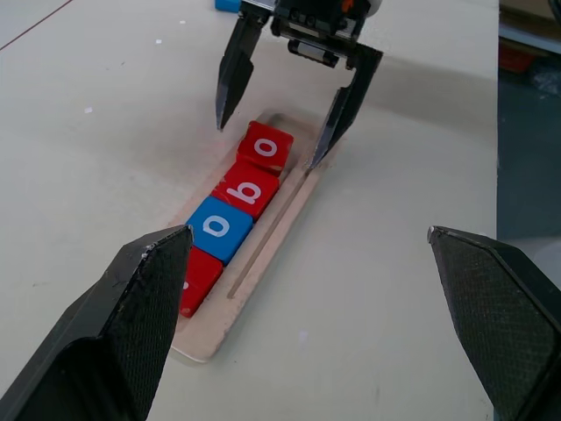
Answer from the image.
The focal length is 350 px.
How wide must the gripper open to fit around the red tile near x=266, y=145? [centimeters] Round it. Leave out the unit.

3

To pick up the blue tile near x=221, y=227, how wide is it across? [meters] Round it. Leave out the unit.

0.03

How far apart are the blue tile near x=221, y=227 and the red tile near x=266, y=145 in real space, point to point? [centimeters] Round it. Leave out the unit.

6

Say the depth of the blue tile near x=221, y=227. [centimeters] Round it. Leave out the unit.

19

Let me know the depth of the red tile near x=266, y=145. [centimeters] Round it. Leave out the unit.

22

